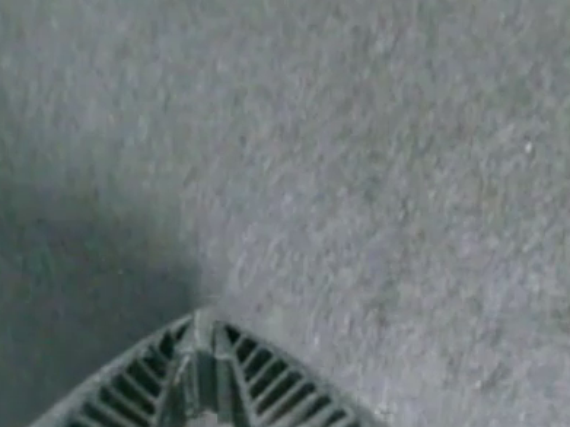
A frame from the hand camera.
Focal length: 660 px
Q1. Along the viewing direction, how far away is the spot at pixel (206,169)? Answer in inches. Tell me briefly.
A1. Relative to the camera, the spot at pixel (206,169) sits at a depth of 5.5 inches.

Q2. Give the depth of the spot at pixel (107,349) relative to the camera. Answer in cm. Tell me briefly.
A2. From where the picture was taken, the spot at pixel (107,349) is about 12.7 centimetres away.

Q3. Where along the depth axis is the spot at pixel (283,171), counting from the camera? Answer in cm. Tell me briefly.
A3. The depth of the spot at pixel (283,171) is 14.1 centimetres.

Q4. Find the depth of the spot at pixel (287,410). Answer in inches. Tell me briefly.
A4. The range from the camera to the spot at pixel (287,410) is 3.8 inches.

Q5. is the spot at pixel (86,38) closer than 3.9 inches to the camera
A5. No

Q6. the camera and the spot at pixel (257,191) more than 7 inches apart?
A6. No

